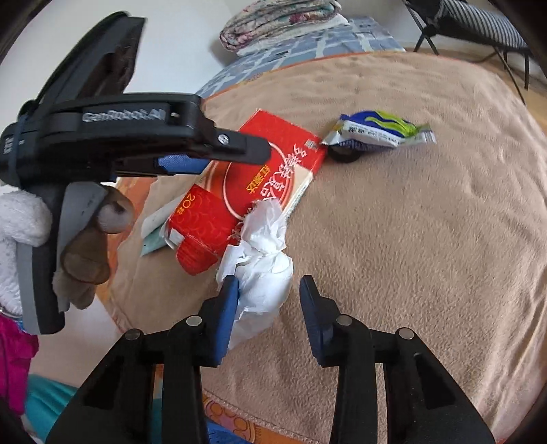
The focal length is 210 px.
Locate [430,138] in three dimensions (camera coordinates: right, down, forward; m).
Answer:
(0.126, -0.069, 0.117)

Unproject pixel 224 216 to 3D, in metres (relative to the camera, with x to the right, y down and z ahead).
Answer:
(-0.031, -0.008, 0.146)

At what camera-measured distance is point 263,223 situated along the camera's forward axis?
0.410ft

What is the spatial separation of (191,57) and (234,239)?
129.1 cm

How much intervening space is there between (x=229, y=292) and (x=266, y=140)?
0.301ft

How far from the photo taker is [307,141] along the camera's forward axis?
0.167 m

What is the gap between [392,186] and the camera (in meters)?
0.139

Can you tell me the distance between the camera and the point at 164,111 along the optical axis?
0.064 m

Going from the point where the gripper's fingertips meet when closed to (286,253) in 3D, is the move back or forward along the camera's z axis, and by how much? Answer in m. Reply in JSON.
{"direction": "forward", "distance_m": 0.025}

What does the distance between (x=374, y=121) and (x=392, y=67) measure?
0.197 meters

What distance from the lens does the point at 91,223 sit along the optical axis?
89mm

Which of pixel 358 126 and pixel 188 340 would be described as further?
pixel 358 126

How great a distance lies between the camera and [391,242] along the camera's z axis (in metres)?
0.121

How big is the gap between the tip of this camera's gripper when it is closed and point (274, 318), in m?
0.026

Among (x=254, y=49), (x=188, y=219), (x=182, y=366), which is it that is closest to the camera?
(x=182, y=366)

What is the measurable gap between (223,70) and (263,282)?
1.370 meters

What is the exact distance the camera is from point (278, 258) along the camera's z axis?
0.397 feet

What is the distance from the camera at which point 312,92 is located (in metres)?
0.256

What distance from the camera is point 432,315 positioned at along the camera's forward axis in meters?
0.087

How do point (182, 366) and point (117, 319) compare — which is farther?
point (117, 319)

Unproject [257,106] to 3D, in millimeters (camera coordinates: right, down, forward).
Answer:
(-18, -193, 298)

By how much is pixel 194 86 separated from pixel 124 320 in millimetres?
1180

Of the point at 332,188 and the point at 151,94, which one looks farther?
the point at 332,188

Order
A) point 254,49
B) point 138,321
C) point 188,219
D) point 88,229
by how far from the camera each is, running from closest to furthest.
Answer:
point 88,229 < point 188,219 < point 138,321 < point 254,49

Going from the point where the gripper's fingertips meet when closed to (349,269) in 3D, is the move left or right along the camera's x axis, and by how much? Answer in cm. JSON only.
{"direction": "right", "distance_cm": 5.1}

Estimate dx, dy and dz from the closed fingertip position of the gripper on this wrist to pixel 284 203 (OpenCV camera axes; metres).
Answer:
(0.010, -0.054, 0.023)
